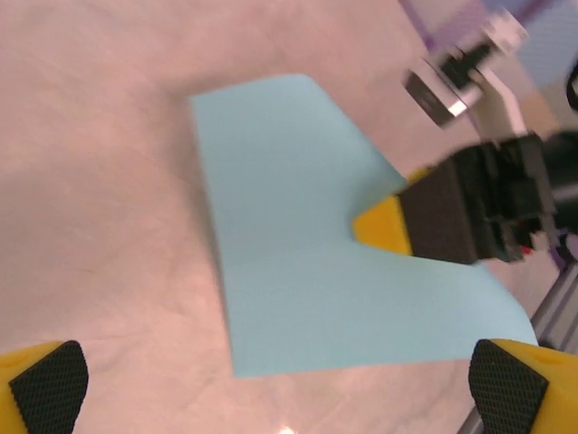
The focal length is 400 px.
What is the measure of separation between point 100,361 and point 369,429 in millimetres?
206

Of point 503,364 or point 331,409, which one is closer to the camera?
point 503,364

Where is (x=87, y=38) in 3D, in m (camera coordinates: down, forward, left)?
(-0.134, 0.286, 0.151)

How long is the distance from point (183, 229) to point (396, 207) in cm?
14.6

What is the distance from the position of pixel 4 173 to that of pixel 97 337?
0.111m

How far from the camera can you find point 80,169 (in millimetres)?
250

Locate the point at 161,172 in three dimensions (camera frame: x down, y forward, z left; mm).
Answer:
(-32, 282, 93)

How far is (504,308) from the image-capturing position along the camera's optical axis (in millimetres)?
235

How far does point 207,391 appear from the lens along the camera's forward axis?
0.246 meters

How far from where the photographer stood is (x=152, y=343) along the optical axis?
23.8 centimetres

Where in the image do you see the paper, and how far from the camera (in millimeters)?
[289,241], 258 millimeters

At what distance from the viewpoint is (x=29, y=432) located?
0.239ft

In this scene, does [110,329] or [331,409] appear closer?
[110,329]

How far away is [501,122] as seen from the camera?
8.92 inches

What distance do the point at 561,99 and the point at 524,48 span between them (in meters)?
0.094

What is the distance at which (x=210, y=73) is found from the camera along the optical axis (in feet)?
1.126

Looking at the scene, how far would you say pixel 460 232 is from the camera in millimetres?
206

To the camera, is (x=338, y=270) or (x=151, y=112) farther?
(x=151, y=112)
